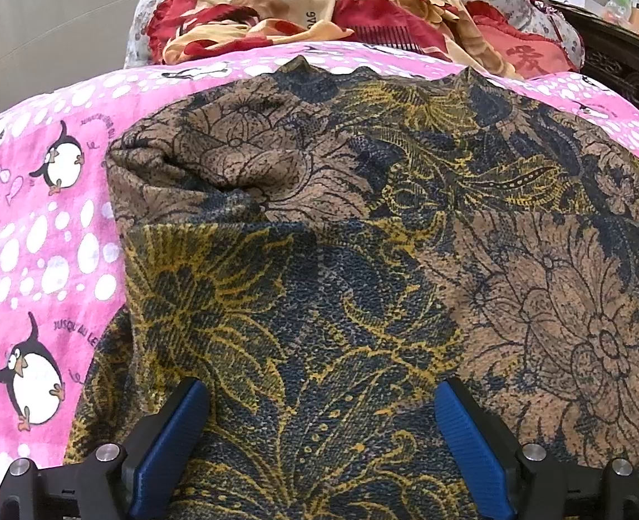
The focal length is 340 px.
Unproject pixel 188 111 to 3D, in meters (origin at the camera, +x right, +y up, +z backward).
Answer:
(-0.069, 0.079, -0.159)

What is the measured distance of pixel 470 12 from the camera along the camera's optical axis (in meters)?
0.653

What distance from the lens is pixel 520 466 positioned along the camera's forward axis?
5.9 centimetres

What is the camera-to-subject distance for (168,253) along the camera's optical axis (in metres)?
0.110

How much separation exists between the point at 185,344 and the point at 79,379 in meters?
0.056

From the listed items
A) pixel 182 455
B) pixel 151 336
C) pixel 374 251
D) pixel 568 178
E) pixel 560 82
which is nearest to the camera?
pixel 182 455

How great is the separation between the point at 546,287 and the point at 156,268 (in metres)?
0.159

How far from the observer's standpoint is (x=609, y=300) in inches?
4.93

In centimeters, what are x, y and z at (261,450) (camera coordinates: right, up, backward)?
(-1.9, -5.9, -9.4)

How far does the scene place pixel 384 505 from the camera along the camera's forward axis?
8.0cm

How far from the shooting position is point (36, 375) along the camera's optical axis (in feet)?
0.341

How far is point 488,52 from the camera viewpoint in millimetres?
612

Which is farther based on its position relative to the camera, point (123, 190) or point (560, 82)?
point (560, 82)

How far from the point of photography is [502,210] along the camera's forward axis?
15.8cm

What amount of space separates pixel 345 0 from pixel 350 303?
0.655m

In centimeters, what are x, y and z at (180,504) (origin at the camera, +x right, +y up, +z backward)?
(-4.1, -7.0, -7.4)

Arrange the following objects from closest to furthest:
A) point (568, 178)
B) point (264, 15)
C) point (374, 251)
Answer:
1. point (374, 251)
2. point (568, 178)
3. point (264, 15)

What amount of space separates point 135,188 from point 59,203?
0.073 m

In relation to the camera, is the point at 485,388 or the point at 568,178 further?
the point at 568,178

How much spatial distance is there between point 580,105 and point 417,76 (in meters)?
0.304

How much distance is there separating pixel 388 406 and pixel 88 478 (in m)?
0.092

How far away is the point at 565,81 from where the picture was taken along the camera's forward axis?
0.372 metres

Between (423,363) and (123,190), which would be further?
(123,190)
